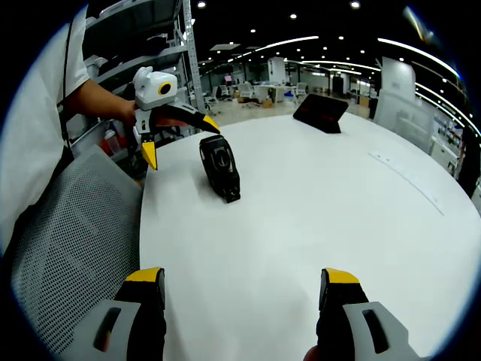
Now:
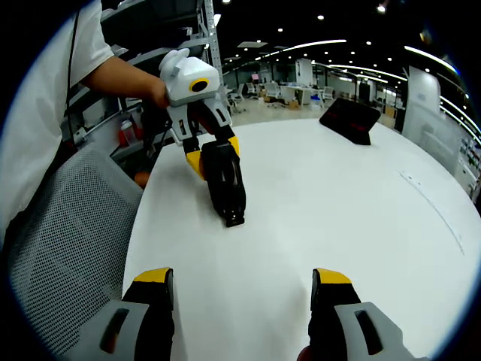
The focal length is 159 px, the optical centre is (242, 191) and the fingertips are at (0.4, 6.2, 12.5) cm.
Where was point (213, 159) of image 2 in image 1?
[211, 150]
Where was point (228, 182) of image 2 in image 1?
[225, 168]
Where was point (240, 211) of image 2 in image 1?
[236, 190]
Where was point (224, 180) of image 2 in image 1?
[223, 165]
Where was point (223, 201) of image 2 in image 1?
[222, 183]
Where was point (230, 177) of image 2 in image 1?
[226, 163]
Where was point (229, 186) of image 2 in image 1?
[226, 171]
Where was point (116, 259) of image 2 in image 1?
[124, 253]
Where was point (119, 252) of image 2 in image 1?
[127, 246]
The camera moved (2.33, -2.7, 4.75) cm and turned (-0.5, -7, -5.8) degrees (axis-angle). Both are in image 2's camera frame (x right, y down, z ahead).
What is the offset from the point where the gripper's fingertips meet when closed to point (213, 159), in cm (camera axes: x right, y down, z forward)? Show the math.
Same point in image 1: (211, 150)
Lens distortion: small
Without the rotation = (211, 150) rotated by (0.5, 7, 5.8) degrees = (235, 147)
Shift in x = 235 - 213 = 22 px
Pixels from centre = 235 - 242 = -7 px
Depth = (focal length × move right - pixels from centre × move ahead) / shift = (159 × 2.33 - (-7) × 4.75) / 22 = (370.47 - (-33.25)) / 22 = 403.72 / 22 = 18.4 cm
Right of the camera = (x - centre x) × depth / focal length = (213 - 242) × 18.4 / 159 = -3.4 cm
Down from the camera = (y - centre y) × depth / focal length = (159 - 191) × 18.4 / 159 = -3.7 cm
Offset = (right, down, depth) - fingertips = (-3.4, -3.7, 18.4) - (0.4, 6.2, 12.5) = (-3.8, -9.9, 5.9) cm
Between the fingers? no
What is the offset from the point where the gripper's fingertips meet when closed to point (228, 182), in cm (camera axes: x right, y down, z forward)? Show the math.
Same point in image 1: (225, 168)
Lens distortion: small
Without the rotation = (225, 168) rotated by (0.5, 7, 5.8) degrees = (247, 166)
Shift in x = 247 - 228 = 19 px
Pixels from centre = 247 - 242 = 5 px
Depth = (focal length × move right - pixels from centre × move ahead) / shift = (159 × 2.33 - 5 × 4.75) / 19 = (370.47 - 23.75) / 19 = 346.72 / 19 = 18.2 cm
Right of the camera = (x - centre x) × depth / focal length = (228 - 242) × 18.2 / 159 = -1.6 cm
Down from the camera = (y - centre y) × depth / focal length = (182 - 191) × 18.2 / 159 = -1.0 cm
Offset = (right, down, depth) - fingertips = (-1.6, -1.0, 18.2) - (0.4, 6.2, 12.5) = (-2.0, -7.2, 5.7) cm
Between the fingers? no
